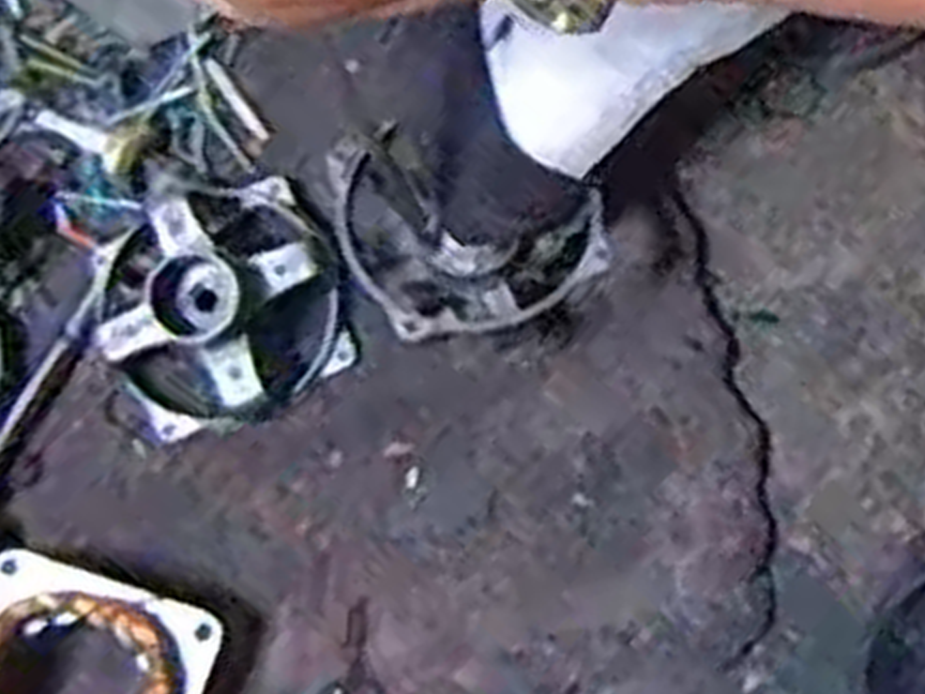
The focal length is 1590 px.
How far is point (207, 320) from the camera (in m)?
0.523
